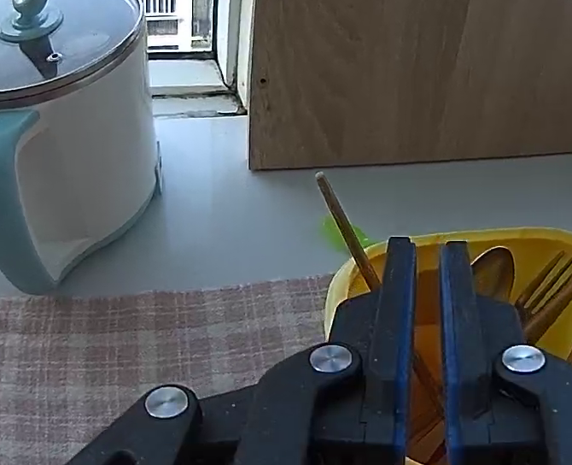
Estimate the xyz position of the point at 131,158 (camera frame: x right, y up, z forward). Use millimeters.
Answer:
(-110, 47, 358)

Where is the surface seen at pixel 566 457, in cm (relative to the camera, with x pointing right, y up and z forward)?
(3.3, -3.1, 5.7)

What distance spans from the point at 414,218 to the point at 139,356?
0.246 meters

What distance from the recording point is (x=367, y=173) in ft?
1.526

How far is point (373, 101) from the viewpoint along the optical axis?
42.5 cm

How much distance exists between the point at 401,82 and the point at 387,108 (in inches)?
1.06

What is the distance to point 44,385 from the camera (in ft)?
1.016

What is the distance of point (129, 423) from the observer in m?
0.075

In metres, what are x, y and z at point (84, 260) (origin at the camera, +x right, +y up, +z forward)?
(-0.153, -0.026, 0.378)

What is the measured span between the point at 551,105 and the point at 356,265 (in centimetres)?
35.4

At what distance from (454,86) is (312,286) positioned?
8.42 inches

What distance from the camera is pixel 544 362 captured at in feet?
0.244

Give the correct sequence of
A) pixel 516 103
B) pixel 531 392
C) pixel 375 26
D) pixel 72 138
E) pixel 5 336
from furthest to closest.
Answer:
pixel 516 103
pixel 375 26
pixel 5 336
pixel 72 138
pixel 531 392

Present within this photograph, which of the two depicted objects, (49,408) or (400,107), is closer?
(49,408)

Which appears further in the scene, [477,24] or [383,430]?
[477,24]

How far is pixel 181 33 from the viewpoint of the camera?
504mm

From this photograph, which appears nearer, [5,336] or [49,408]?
[49,408]

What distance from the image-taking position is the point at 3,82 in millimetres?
265

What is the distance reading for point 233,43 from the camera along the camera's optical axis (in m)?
0.476

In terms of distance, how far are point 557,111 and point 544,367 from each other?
472 mm

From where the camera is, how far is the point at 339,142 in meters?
0.448

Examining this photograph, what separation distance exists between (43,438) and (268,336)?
169 millimetres

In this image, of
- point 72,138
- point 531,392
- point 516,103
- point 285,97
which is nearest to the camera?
point 531,392
